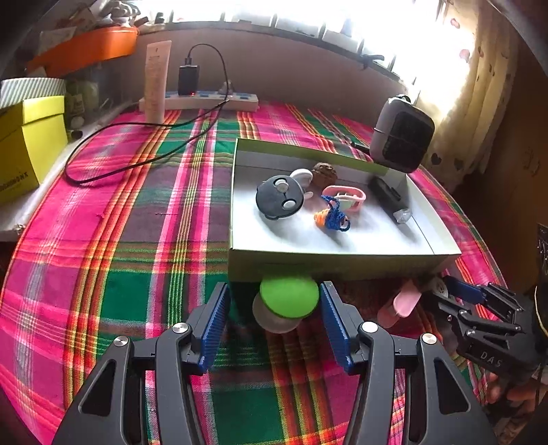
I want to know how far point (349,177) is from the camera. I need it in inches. 10.0 inches
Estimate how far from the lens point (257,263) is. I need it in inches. 4.8 inches
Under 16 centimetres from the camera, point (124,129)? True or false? false
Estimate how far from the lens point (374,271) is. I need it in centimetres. 14.8 centimetres
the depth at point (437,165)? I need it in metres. 0.623 metres
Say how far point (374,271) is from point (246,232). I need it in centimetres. 10.5 centimetres
